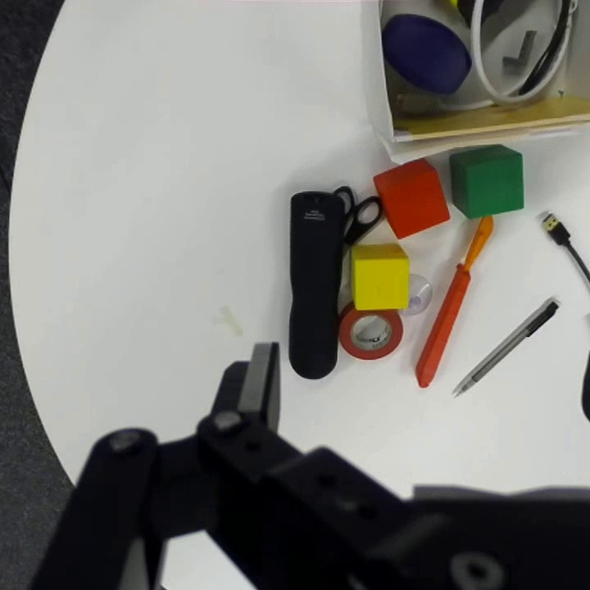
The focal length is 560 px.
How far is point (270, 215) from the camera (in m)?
0.531
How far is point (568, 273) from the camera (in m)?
0.574
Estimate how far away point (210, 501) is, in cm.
11.2
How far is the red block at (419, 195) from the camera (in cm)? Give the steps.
True size: about 5.1 cm
Endpoints: (384, 208), (441, 187)
Size in pixels = sqrt((441 - 384)^2 + (208 - 187)^2) = 61 px
Distance from the camera = focal length * true size / size in pixels = 560 * 5.1 / 61 = 46.8 cm
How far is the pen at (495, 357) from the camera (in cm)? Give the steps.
True size: about 15.0 cm
Endpoints: (453, 395), (557, 301)
Size in pixels = sqrt((557 - 453)^2 + (395 - 301)^2) = 140 px
Distance from the camera = focal length * true size / size in pixels = 560 * 15.0 / 140 = 60.0 cm
